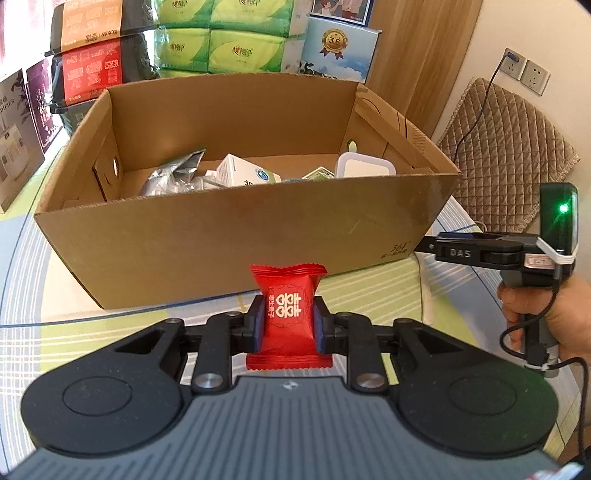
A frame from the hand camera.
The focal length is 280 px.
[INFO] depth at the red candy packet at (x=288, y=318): 137mm
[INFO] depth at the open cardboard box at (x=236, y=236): 181mm
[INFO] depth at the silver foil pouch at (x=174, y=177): 258mm
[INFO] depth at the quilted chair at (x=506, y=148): 589mm
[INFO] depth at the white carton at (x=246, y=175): 272mm
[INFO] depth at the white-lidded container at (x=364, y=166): 268mm
